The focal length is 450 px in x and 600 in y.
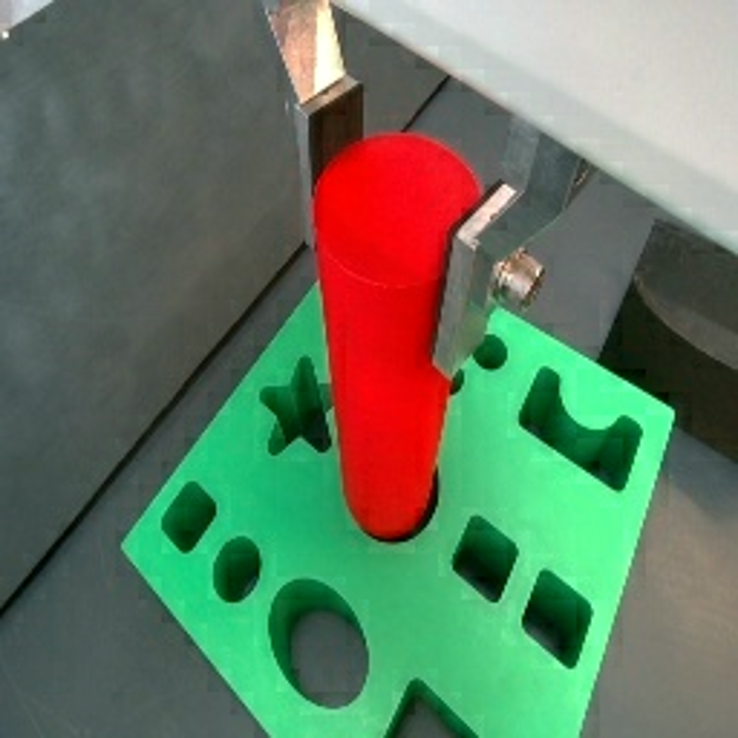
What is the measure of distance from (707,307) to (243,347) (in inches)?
13.96

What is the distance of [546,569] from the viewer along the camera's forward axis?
227 millimetres

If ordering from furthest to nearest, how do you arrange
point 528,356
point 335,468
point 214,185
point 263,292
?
point 263,292, point 214,185, point 528,356, point 335,468

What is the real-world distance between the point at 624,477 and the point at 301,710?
0.200 m

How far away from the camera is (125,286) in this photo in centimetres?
33.0

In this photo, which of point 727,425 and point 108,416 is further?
point 108,416

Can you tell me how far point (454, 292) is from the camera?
0.388 ft

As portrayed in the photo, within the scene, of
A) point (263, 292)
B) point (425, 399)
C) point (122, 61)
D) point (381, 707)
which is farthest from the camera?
point (263, 292)

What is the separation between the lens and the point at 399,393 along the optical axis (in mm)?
152

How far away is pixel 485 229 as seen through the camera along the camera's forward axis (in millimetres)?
107

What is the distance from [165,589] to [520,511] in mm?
192

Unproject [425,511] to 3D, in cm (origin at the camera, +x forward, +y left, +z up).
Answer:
(25.4, -3.7, -5.9)

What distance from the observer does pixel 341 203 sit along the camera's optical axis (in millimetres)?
135

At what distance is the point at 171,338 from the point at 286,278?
0.106m

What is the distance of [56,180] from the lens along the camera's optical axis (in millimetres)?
300

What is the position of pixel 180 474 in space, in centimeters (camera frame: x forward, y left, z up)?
(27.0, 10.8, -4.6)

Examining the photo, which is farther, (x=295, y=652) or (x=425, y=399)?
(x=295, y=652)

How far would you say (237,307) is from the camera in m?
0.381

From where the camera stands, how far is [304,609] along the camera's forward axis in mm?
264

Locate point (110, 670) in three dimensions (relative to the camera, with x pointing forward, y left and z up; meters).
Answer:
(0.273, 0.152, -0.137)

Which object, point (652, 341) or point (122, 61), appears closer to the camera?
point (652, 341)

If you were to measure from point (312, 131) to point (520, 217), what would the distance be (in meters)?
0.066

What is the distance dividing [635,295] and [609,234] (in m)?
0.133
